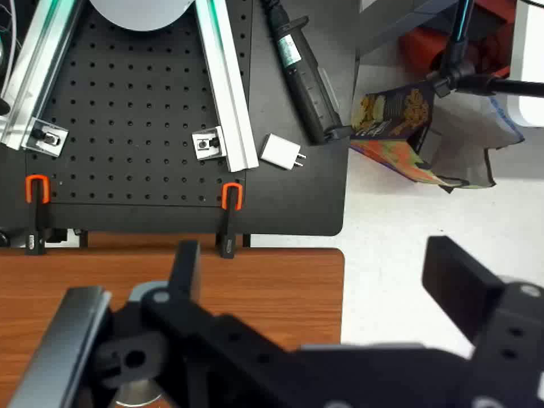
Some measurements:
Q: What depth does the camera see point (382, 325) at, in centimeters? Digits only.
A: 155.9
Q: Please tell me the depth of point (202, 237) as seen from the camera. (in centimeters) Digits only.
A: 63.0
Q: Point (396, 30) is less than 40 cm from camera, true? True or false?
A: False.
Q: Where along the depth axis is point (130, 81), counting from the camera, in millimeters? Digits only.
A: 558
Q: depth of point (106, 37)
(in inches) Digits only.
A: 21.5
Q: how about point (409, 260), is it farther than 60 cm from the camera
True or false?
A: True.
